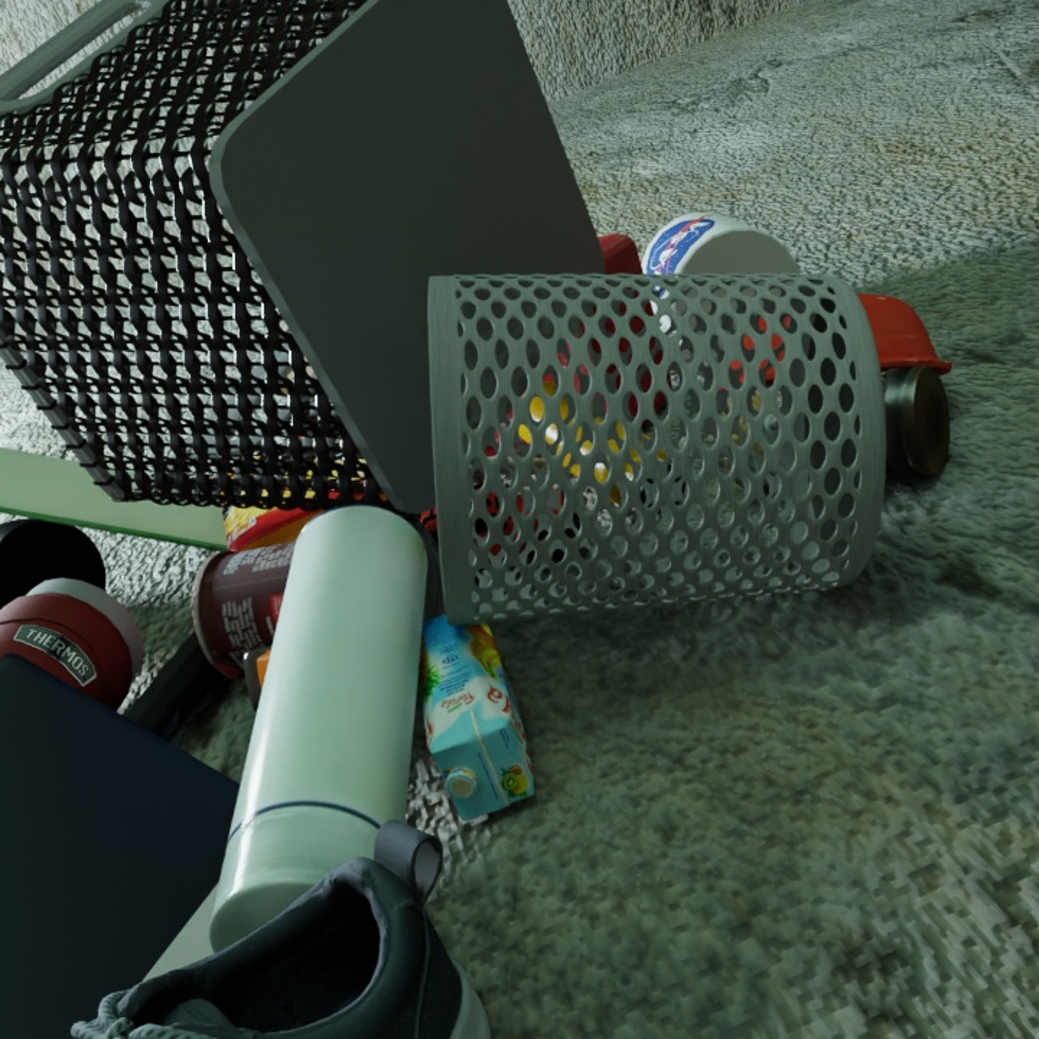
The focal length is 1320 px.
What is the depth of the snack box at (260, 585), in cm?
71.4
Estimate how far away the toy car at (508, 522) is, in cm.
74.5
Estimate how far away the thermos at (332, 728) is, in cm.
55.0
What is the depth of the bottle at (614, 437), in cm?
79.0
